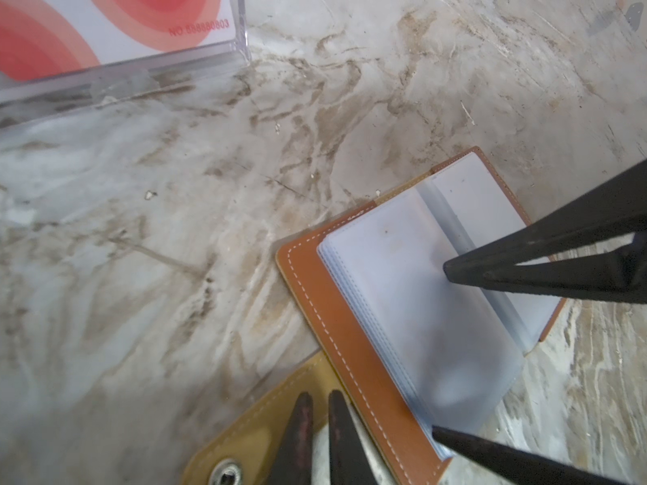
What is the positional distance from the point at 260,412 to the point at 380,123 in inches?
5.87

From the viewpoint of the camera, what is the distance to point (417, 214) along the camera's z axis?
13.4 cm

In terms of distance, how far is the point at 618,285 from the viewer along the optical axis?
10.6 cm

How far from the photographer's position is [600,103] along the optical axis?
292mm

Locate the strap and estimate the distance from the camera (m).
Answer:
(257, 429), 0.090 m

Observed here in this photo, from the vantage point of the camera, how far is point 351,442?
69mm

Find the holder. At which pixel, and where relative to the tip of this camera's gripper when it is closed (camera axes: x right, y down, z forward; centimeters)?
[340,336], offset (0.8, -2.0, 1.5)

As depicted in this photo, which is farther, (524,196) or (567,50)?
(567,50)

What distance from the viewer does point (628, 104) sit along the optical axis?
321mm

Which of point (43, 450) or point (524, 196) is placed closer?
point (43, 450)

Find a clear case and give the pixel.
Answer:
(105, 79)

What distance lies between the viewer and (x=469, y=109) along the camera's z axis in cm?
20.1

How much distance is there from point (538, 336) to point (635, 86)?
1.367ft

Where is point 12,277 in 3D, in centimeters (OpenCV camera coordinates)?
(-9.4, 1.0, 8.1)

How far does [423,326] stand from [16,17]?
17.0 centimetres

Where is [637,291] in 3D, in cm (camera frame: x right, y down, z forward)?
(11.7, 1.7, 10.2)

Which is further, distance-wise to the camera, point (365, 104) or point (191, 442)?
point (365, 104)

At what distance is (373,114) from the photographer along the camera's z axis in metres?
0.16

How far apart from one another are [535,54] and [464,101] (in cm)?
14.4

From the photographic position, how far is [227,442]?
0.281 feet
